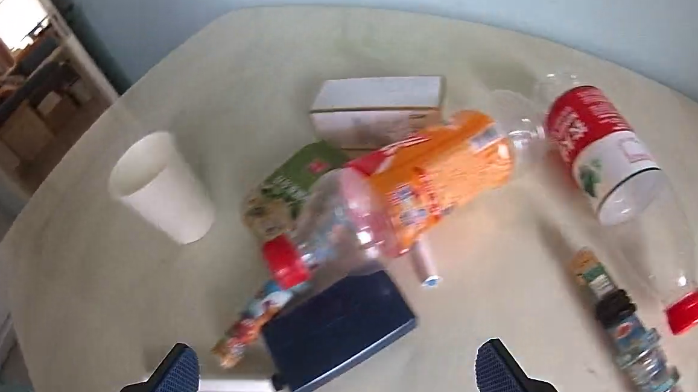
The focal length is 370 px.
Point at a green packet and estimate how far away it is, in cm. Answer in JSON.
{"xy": [269, 212], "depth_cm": 28.7}
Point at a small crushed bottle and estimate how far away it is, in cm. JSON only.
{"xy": [638, 353], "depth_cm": 15.7}
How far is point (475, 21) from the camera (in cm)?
40.8
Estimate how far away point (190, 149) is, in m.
0.408
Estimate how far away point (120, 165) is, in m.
0.274
